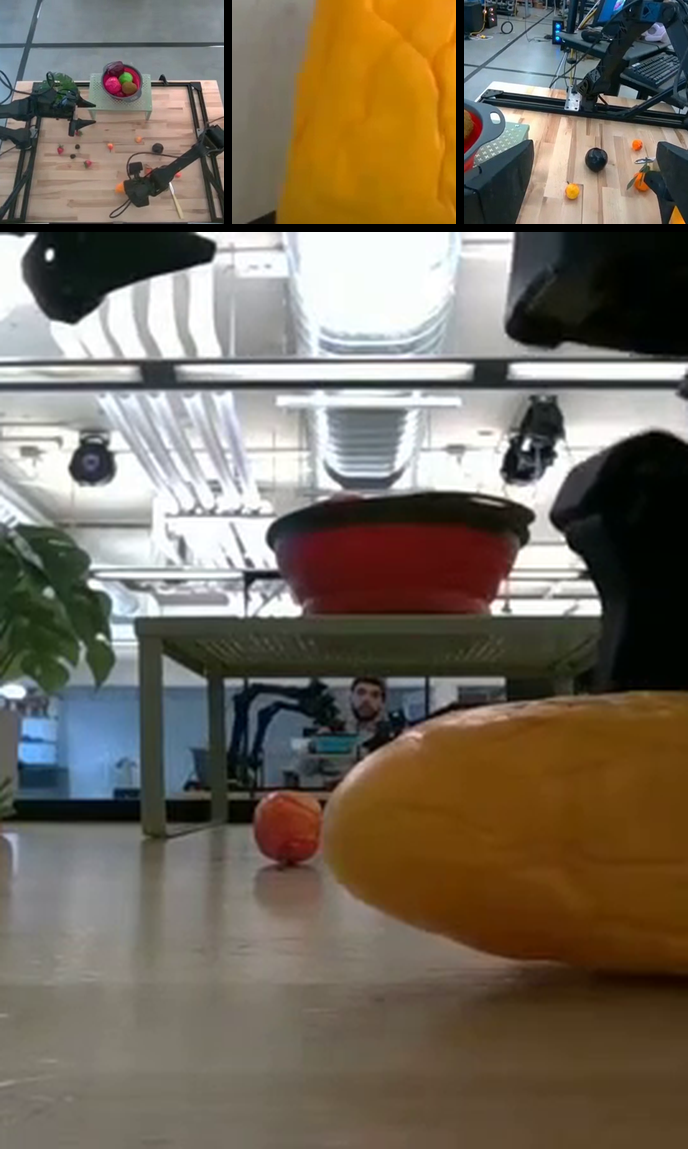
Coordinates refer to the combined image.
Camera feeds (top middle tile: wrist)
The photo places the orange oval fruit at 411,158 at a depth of 7.4 centimeters.
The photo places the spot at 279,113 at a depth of 12.4 centimeters.
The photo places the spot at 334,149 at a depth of 7.6 centimeters.
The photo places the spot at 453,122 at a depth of 7.5 centimeters.
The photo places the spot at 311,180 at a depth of 7.7 centimeters.
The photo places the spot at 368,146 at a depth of 7.6 centimeters.
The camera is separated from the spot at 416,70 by 7.7 centimeters.
